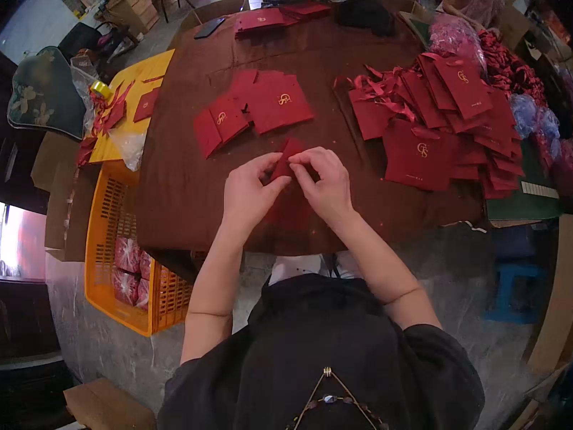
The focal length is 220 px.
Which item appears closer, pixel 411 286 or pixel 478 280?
pixel 411 286

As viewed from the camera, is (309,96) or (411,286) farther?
(309,96)

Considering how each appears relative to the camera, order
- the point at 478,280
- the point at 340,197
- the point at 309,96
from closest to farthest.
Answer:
the point at 340,197, the point at 309,96, the point at 478,280

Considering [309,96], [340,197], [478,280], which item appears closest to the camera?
[340,197]

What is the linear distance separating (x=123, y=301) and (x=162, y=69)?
3.328ft

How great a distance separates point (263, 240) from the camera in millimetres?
494

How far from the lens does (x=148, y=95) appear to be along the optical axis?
63.7 centimetres

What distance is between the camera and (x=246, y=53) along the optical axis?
1.897ft

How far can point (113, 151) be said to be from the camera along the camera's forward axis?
0.617 metres

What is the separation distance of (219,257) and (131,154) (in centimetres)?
57.6

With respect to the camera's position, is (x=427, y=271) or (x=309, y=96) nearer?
(x=309, y=96)

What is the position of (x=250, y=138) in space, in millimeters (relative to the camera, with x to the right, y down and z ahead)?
(-84, -181, 499)

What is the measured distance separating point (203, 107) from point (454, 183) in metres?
0.674

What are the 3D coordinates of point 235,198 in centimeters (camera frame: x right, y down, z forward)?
(-6.9, -2.2, 29.5)

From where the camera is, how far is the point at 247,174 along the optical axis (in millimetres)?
291

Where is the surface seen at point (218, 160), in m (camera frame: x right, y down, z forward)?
(-0.166, -0.132, 0.507)

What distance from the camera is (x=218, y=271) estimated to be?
316mm

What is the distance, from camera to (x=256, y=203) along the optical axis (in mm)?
299

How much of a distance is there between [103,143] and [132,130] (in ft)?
0.730

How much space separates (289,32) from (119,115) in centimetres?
75.5

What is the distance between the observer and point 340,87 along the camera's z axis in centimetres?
50.9

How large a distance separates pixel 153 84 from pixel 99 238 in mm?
713

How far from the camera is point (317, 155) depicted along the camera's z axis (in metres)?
0.322
